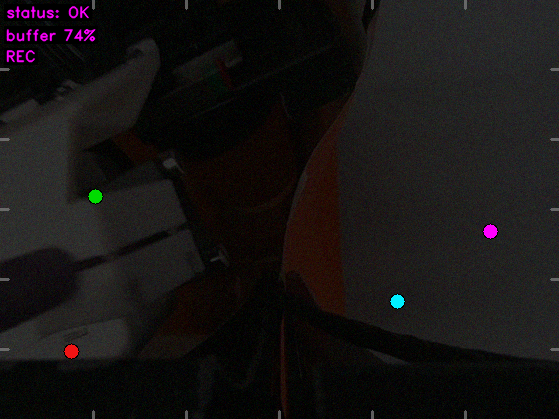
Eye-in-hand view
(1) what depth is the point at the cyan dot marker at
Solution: 36.3 centimetres.
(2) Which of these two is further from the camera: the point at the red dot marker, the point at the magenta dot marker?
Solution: The point at the magenta dot marker.
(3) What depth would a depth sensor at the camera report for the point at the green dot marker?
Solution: 8.4 centimetres.
